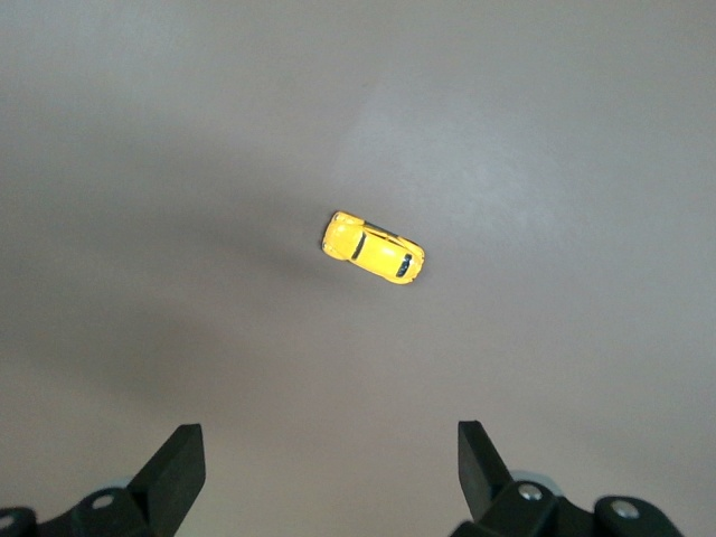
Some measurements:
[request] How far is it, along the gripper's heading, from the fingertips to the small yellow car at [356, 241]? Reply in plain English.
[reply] Measured along the approach axis, the fingertips are short of the small yellow car at [356, 241] by 10.5 in.
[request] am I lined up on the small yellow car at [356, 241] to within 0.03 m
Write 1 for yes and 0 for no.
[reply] 0
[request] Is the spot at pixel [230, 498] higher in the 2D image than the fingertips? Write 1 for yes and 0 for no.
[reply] 0.
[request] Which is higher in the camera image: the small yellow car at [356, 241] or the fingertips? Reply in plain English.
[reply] In the camera image, the small yellow car at [356, 241] appears higher than the fingertips.
